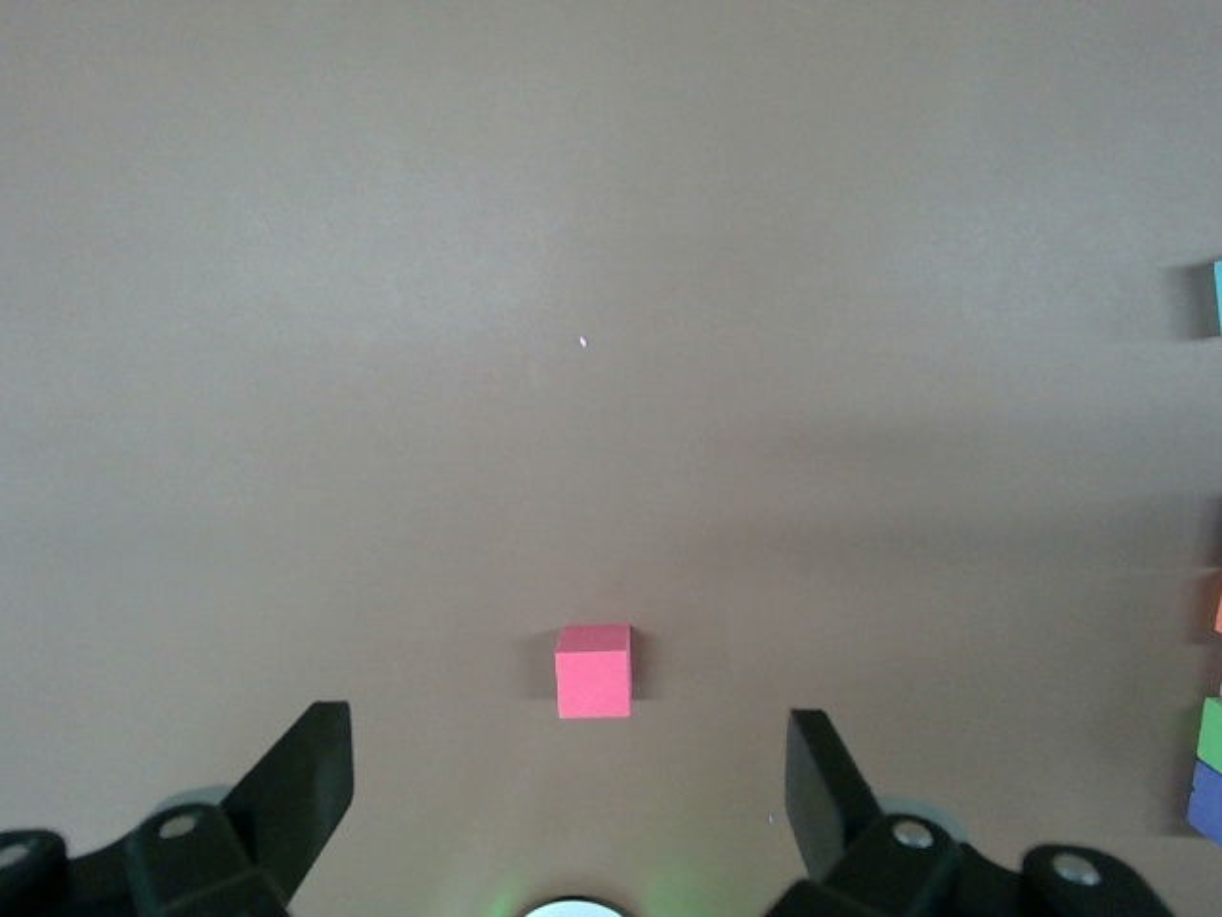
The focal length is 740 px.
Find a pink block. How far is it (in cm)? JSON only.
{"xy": [592, 650], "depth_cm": 62.4}
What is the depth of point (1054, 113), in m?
0.584
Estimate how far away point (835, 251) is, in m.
0.608
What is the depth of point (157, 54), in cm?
59.5
